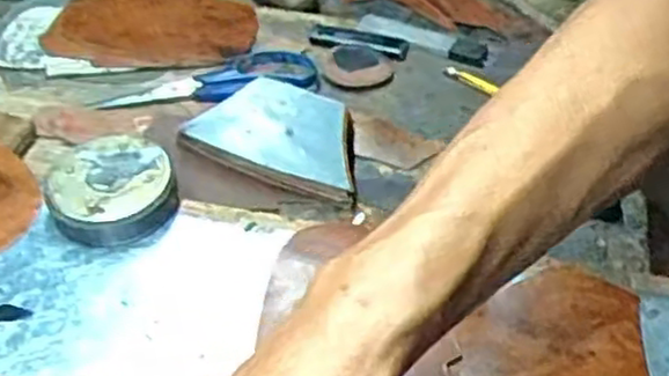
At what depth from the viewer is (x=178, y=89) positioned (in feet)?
2.068

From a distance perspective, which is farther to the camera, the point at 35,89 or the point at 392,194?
the point at 35,89

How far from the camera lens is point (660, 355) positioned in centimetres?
41.7

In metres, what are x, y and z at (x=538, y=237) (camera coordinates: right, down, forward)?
(0.080, 0.020, 0.320)

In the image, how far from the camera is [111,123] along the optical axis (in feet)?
2.016

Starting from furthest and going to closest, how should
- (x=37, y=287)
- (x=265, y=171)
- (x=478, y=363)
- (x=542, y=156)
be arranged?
(x=265, y=171) > (x=37, y=287) > (x=478, y=363) > (x=542, y=156)

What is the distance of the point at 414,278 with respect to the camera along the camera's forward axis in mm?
291

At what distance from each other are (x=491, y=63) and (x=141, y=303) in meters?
0.348

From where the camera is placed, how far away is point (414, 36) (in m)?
0.687

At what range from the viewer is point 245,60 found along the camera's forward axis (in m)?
0.641

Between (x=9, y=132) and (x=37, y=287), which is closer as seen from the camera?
(x=37, y=287)

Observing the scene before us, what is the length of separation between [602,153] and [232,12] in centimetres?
44.7

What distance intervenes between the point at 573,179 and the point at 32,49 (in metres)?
0.506

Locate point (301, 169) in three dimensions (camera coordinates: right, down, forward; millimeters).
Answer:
(-22, -12, 541)

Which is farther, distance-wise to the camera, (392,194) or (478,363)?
(392,194)

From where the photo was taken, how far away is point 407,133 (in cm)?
59.9

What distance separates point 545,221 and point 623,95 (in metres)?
0.058

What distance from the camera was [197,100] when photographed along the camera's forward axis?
0.622 meters

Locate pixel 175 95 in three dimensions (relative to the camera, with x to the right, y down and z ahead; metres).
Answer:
(-0.122, -0.071, 0.628)

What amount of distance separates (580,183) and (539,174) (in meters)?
0.023

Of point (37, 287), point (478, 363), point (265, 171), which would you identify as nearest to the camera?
point (478, 363)

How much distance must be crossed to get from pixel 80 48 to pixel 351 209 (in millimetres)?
287

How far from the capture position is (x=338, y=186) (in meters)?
0.535
